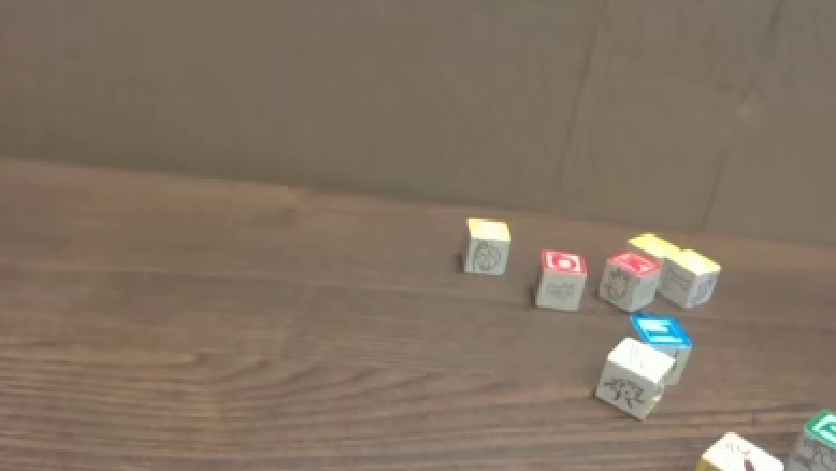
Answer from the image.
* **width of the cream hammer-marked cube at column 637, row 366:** 3.2 centimeters
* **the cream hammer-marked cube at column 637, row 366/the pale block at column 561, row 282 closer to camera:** The cream hammer-marked cube
